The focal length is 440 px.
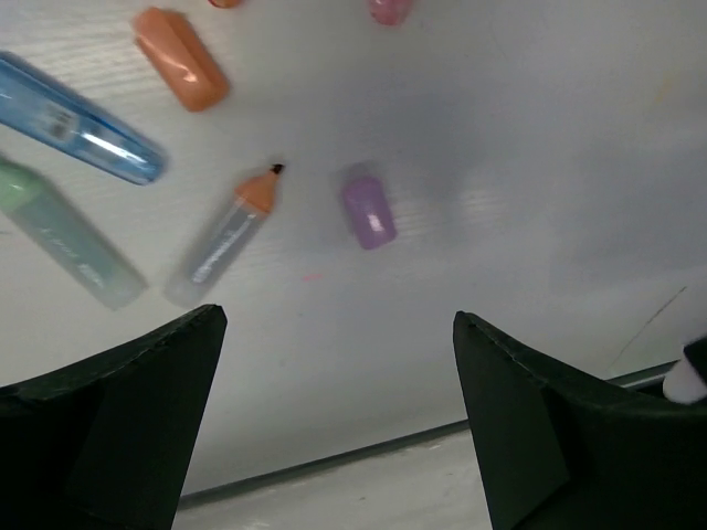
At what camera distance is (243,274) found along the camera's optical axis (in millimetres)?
266

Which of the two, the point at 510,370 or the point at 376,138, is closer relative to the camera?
the point at 510,370

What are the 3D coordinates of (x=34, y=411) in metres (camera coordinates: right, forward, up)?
(-0.047, 0.063, -0.021)

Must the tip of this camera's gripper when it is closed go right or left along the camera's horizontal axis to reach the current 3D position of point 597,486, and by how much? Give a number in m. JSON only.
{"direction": "right", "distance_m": 0.042}

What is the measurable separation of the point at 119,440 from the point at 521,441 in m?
0.081

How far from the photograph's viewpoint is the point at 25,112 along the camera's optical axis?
193 mm

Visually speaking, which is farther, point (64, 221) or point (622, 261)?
point (622, 261)

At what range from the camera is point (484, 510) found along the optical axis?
440 millimetres

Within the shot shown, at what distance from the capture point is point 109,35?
19.6 cm

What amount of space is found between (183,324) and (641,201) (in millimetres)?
315

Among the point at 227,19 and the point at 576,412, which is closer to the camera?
the point at 576,412

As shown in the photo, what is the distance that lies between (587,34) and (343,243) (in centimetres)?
18.2

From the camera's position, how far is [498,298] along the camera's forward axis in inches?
12.49

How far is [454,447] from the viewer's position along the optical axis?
1.244 feet

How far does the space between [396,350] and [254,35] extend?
0.221 m

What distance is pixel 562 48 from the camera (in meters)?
0.241

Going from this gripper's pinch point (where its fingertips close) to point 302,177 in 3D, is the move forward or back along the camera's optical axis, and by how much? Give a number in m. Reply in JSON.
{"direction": "forward", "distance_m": 0.096}

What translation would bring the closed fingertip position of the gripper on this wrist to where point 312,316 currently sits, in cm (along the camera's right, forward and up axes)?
(-2.2, 14.2, -1.5)

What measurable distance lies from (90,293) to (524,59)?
28.1 cm

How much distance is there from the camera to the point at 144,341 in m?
0.107

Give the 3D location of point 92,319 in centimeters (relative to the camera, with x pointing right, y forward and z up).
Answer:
(-15.8, 26.0, -3.1)

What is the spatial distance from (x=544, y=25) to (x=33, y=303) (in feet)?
1.070

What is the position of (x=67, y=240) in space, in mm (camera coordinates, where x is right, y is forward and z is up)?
(-149, 224, 15)

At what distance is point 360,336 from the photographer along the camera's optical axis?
0.307 m

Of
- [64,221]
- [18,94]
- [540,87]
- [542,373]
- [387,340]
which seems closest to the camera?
[542,373]

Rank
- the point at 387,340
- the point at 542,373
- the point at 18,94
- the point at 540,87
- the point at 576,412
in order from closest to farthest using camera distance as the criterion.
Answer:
the point at 576,412 → the point at 542,373 → the point at 18,94 → the point at 540,87 → the point at 387,340

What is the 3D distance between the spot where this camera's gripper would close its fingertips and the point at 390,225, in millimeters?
116
